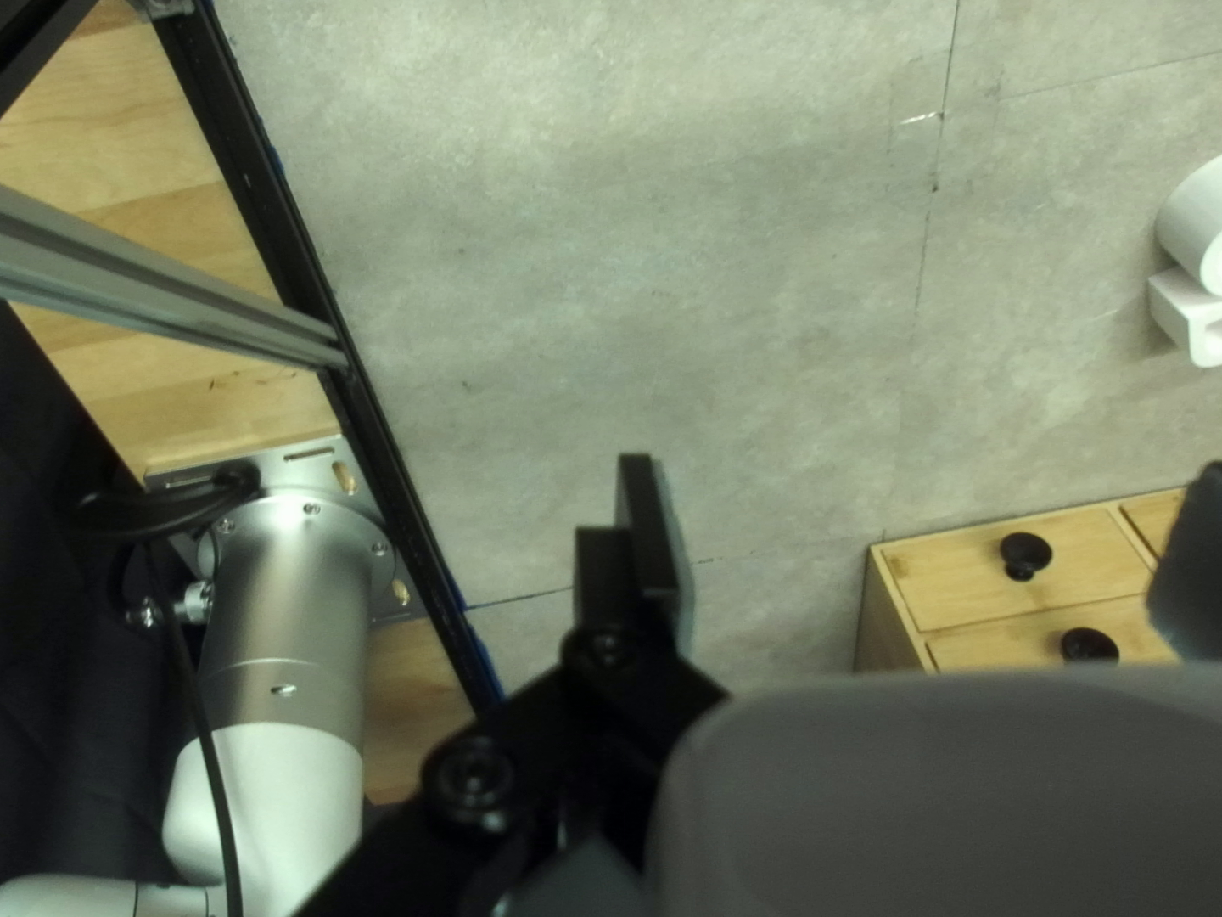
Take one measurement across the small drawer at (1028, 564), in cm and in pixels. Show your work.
True size ≈ 15.4 cm
Edge pixels: (898, 588), (1133, 546)
Size in pixels = sqrt((1133 - 898)^2 + (588 - 546)^2) = 239 px
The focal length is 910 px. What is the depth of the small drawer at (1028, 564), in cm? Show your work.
Distance = focal length * true size / size in pixels = 910 * 15.4 / 239 = 58.6 cm
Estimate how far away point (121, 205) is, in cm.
42.4
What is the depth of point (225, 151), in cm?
39.0
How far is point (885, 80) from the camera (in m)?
0.410
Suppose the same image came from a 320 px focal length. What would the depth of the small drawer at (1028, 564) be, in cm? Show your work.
Distance = focal length * true size / size in pixels = 320 * 15.4 / 239 = 20.6 cm
